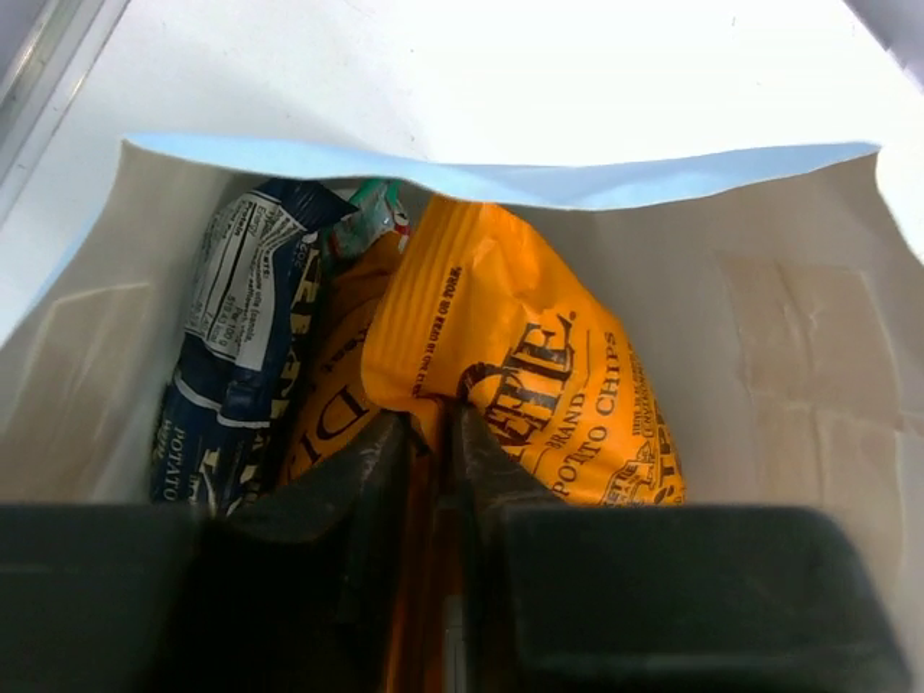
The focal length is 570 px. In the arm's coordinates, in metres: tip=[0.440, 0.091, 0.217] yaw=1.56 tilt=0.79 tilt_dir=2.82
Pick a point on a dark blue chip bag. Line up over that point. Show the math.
Dark blue chip bag: pixel (231, 334)
Going straight down, the gripper lands at: (430, 415)
Gap right in the picture ≈ -0.050 m
Gap up in the picture ≈ 0.020 m
Picture right, in the arm's axes = (cos(yaw), sin(yaw)) = (cos(1.56), sin(1.56)) = (0.011, 1.000)
Picture up, in the arm's axes = (-sin(yaw), cos(yaw)) = (-1.000, 0.011)
Move = gap right × picture right + gap up × picture up = -0.050 × (0.011, 1.000) + 0.020 × (-1.000, 0.011) = (-0.021, -0.050) m
Goal = tip + move = (0.440, 0.091) + (-0.021, -0.050) = (0.419, 0.041) m
Length of the move = √((-0.021)² + (-0.050)²) = 0.054 m
Lined up to begin with (within 0.02 m)? 0.054 ≥ 0.02, so no
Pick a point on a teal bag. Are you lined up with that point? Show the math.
Teal bag: pixel (377, 204)
Going straight down, the gripper lands at: (430, 415)
Gap right in the picture ≈ 0.001 m
Gap up in the picture ≈ 0.064 m
Picture right, in the arm's axes = (cos(yaw), sin(yaw)) = (cos(1.56), sin(1.56)) = (0.011, 1.000)
Picture up, in the arm's axes = (-sin(yaw), cos(yaw)) = (-1.000, 0.011)
Move = gap right × picture right + gap up × picture up = 0.001 × (0.011, 1.000) + 0.064 × (-1.000, 0.011) = (-0.064, 0.002) m
Goal = tip + move = (0.440, 0.091) + (-0.064, 0.002) = (0.376, 0.093) m
Length of the move = √((-0.064)² + 0.002²) = 0.064 m
Lined up (within 0.02 m)? 0.064 ≥ 0.02, so no
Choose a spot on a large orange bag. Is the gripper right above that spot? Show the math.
Large orange bag: pixel (534, 361)
Going straight down, the gripper lands at: (430, 415)
Gap right in the picture ≈ 0.017 m
Gap up in the picture ≈ 0.018 m
Picture right, in the arm's axes = (cos(yaw), sin(yaw)) = (cos(1.56), sin(1.56)) = (0.011, 1.000)
Picture up, in the arm's axes = (-sin(yaw), cos(yaw)) = (-1.000, 0.011)
Move = gap right × picture right + gap up × picture up = 0.017 × (0.011, 1.000) + 0.018 × (-1.000, 0.011) = (-0.018, 0.017) m
Goal = tip + move = (0.440, 0.091) + (-0.018, 0.017) = (0.422, 0.108) m
Length of the move = √((-0.018)² + 0.017²) = 0.025 m
Lined up (within 0.02 m)? 0.025 ≥ 0.02, so no
